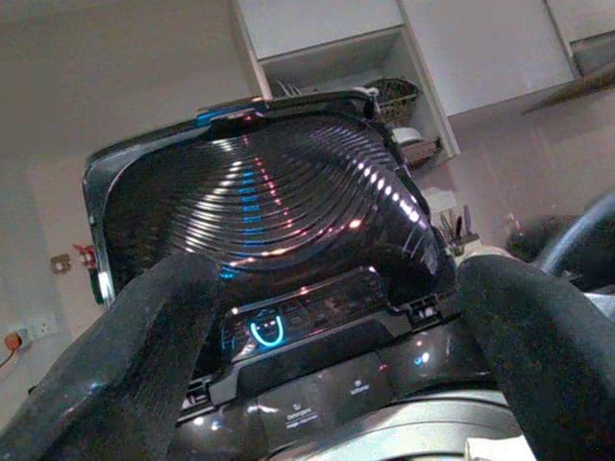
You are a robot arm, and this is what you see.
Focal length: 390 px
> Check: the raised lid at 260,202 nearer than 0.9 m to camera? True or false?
True
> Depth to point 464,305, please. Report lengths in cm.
9.8 cm
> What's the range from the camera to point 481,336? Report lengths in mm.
91 mm
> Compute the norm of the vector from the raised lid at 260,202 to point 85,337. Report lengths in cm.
49.3 cm
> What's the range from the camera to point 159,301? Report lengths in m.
0.071 m
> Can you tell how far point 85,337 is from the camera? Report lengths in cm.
6.4 cm
